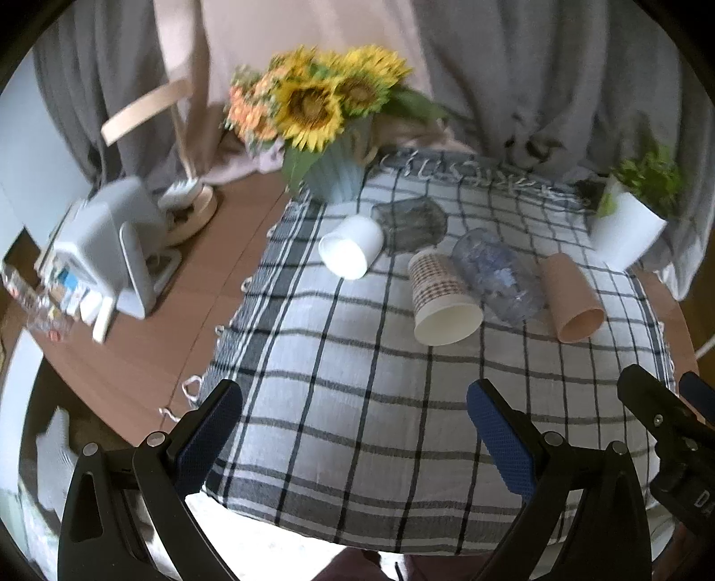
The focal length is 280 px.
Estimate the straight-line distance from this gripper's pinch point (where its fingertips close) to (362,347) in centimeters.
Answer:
17.0

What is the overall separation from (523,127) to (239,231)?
1.863 feet

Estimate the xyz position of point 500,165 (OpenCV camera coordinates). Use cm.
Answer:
(29.9, -28.2, 45.2)

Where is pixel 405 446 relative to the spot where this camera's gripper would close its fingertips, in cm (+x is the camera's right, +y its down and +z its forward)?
(4.9, 10.3, 10.5)

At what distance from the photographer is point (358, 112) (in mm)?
257

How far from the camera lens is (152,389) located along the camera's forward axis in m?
0.28

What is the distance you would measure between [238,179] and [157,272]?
0.31 m

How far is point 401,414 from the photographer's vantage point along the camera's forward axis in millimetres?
255

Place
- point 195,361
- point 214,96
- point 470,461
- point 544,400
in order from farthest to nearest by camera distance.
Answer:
point 214,96 → point 195,361 → point 544,400 → point 470,461

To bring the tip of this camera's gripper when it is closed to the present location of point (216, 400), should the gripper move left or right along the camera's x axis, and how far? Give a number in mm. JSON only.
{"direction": "left", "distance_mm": 49}

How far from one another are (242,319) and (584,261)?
0.56m

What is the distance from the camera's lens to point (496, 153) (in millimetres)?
442

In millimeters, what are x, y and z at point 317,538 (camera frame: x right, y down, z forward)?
(-35, 221, 186)

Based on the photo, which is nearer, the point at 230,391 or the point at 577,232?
the point at 230,391

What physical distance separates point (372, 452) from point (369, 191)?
424 mm

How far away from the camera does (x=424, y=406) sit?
0.26 meters

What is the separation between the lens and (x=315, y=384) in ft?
0.91

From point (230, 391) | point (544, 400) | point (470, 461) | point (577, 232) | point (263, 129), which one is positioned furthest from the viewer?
point (577, 232)

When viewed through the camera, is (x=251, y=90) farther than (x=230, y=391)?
Yes

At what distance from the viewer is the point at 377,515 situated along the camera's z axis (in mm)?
198

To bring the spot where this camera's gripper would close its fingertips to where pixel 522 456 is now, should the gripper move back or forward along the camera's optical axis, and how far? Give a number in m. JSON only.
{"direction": "back", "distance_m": 0.070}

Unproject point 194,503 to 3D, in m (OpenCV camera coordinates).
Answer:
(-0.174, 0.217, 0.200)

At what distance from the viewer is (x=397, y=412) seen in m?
0.26

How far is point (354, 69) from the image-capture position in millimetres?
250

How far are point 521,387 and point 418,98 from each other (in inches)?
17.60

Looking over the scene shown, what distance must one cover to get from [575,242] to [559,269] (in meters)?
0.19

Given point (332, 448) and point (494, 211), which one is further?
point (494, 211)
